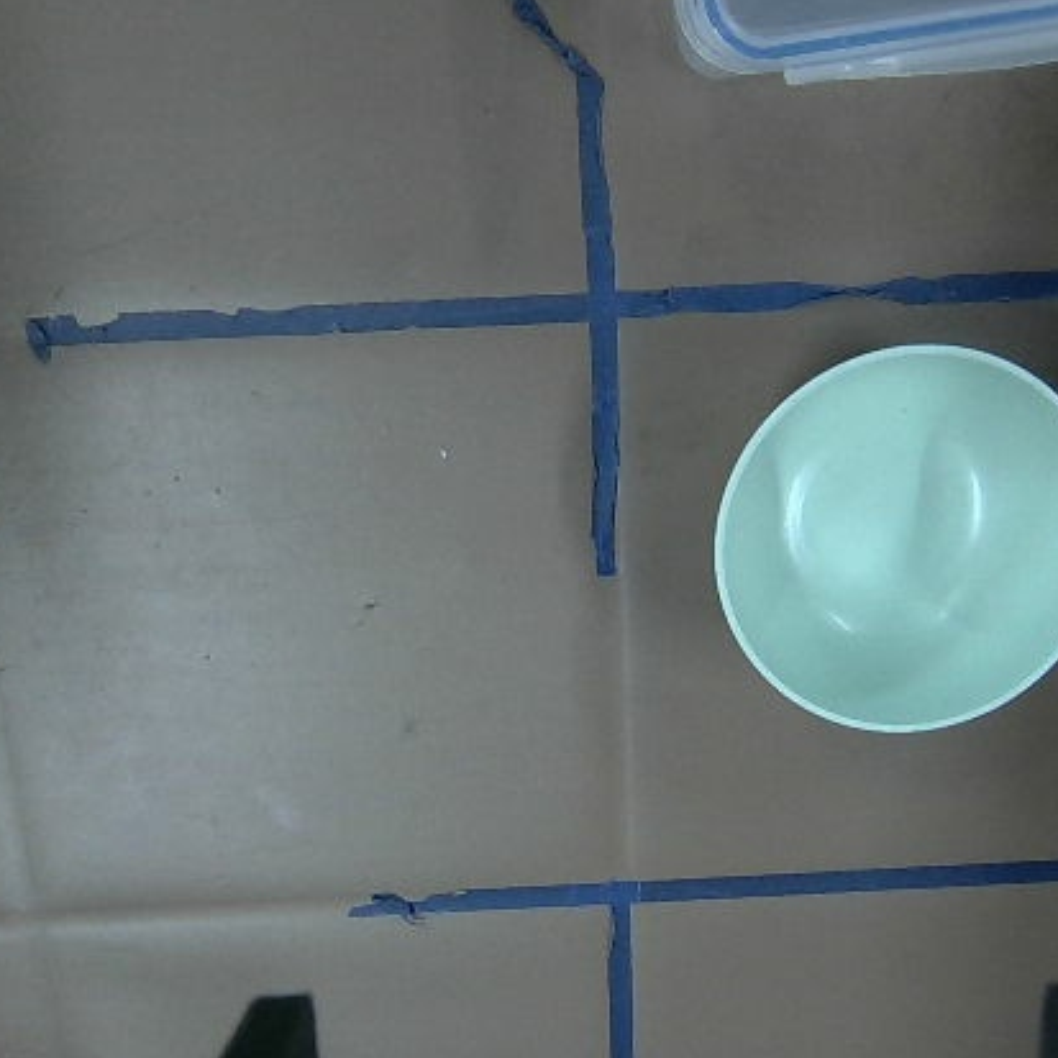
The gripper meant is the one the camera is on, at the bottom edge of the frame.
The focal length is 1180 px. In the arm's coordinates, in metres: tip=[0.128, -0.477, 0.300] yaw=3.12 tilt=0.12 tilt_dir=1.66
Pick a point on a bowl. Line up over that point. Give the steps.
Bowl: pixel (918, 523)
Spot straight below the gripper: (606, 573)
Gap right in the picture: about 0.120 m
Gap up in the picture: about 0.017 m
Picture right, in the arm's axes = (cos(yaw), sin(yaw)) = (cos(3.12), sin(3.12)) = (-1.000, 0.022)
Picture up, in the arm's axes = (-sin(yaw), cos(yaw)) = (-0.022, -1.000)
Move = gap right * picture right + gap up * picture up = 0.120 * (-1.000, 0.022) + 0.017 * (-0.022, -1.000) = (-0.120, -0.014) m
Target = tip + move = (0.128, -0.477) + (-0.120, -0.014) = (0.008, -0.491) m
Distance to move = sqrt((-0.120)^2 + (-0.014)^2) = 0.121 m
Lined up before the move (within 0.02 m)? 0.121 >= 0.02, so no
